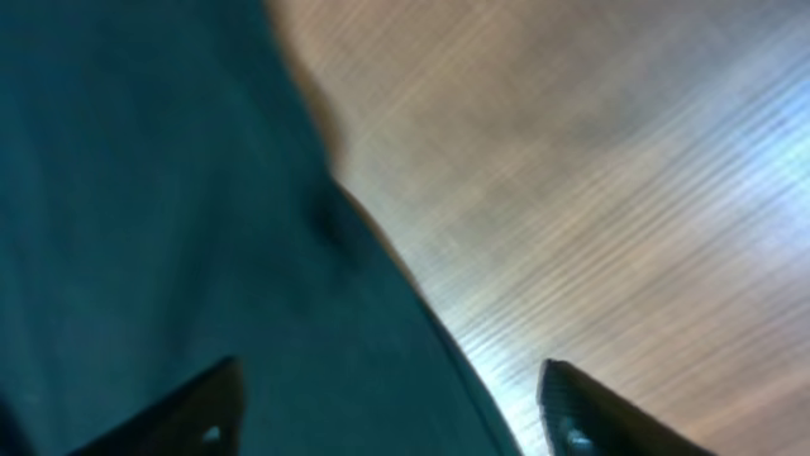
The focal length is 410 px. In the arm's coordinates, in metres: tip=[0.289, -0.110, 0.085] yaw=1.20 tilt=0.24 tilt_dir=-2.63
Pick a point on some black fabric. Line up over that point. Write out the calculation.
Black fabric: pixel (193, 253)
Where the gripper would land: (442, 247)
Error right in the picture: about -0.132 m
Error up in the picture: about -0.014 m
Picture right, in the arm's axes = (cos(yaw), sin(yaw)) = (cos(1.20), sin(1.20)) = (0.362, 0.932)
Picture up, in the arm's axes = (-sin(yaw), cos(yaw)) = (-0.932, 0.362)
Move = error right * picture right + error up * picture up = -0.132 * (0.362, 0.932) + (-0.014) * (-0.932, 0.362) = (-0.035, -0.128) m
New position = tip + move = (0.289, -0.110) + (-0.035, -0.128) = (0.254, -0.238) m
Length of the move = sqrt((-0.035)^2 + (-0.128)^2) = 0.133 m
Lined up already (within 0.02 m)? 0.133 >= 0.02, so no
